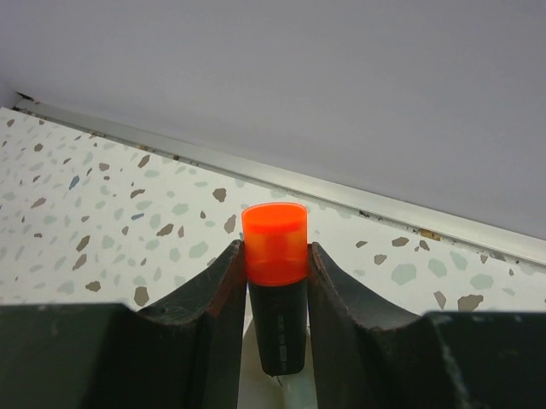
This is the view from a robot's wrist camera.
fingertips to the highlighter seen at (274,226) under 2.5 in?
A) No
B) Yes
B) Yes
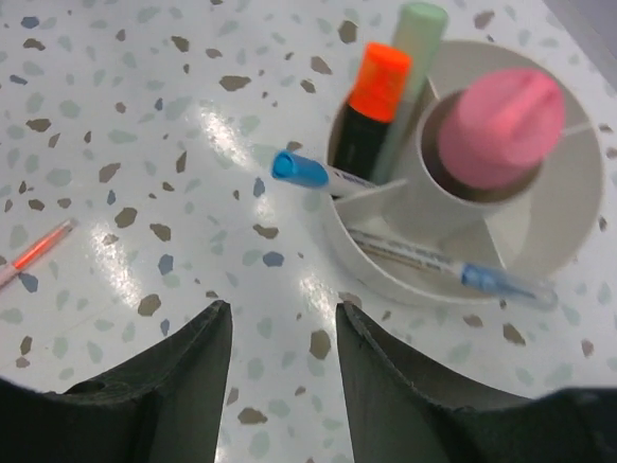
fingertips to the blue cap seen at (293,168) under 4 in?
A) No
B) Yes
B) Yes
